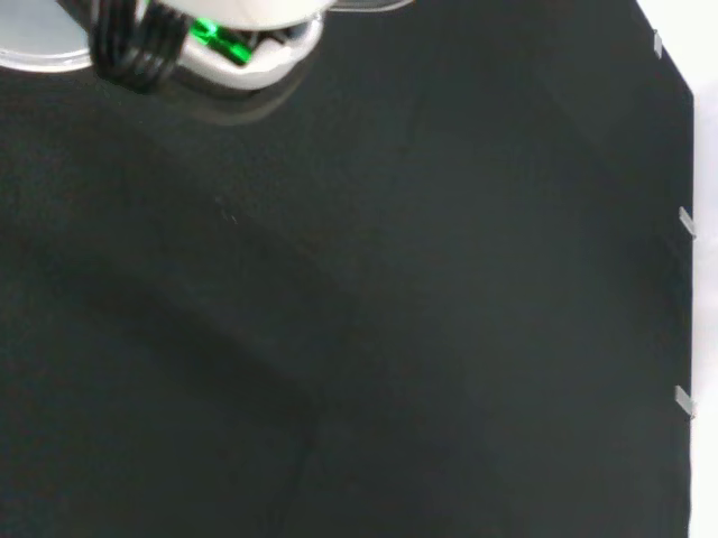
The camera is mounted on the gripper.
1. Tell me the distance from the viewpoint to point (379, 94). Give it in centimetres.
49.5 centimetres
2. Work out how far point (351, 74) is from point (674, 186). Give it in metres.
0.578 metres
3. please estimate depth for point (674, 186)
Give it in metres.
0.886 metres
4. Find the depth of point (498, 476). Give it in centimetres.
50.0 centimetres
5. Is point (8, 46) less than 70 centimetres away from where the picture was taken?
yes
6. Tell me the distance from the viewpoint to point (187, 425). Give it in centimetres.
33.4 centimetres
